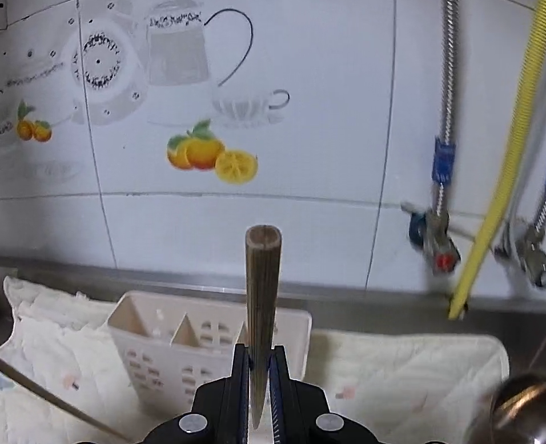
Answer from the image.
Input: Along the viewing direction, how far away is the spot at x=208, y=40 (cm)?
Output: I'd say 31.3 cm.
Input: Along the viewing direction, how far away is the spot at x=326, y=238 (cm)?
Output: I'd say 39.4 cm.
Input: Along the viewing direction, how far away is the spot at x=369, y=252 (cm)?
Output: I'd say 39.4 cm.
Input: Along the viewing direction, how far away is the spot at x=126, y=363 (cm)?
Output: I'd say 32.1 cm.
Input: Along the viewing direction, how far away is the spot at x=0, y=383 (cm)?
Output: I'd say 34.9 cm.
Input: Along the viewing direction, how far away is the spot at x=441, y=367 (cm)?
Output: I'd say 38.9 cm.
